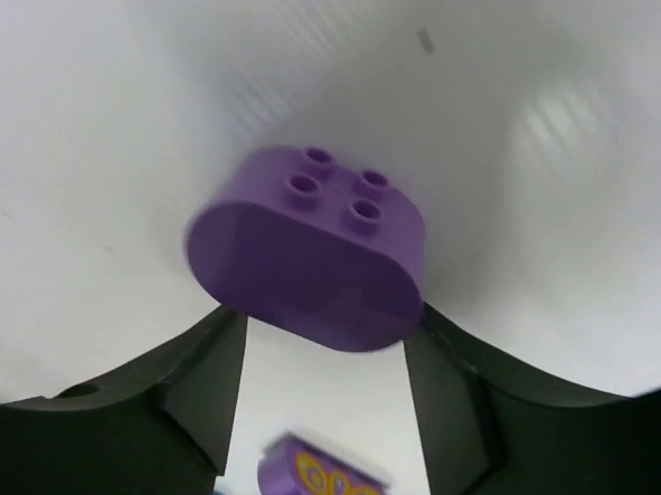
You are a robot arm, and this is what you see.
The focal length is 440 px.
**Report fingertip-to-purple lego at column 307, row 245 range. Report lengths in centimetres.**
The gap is 5.5 centimeters.

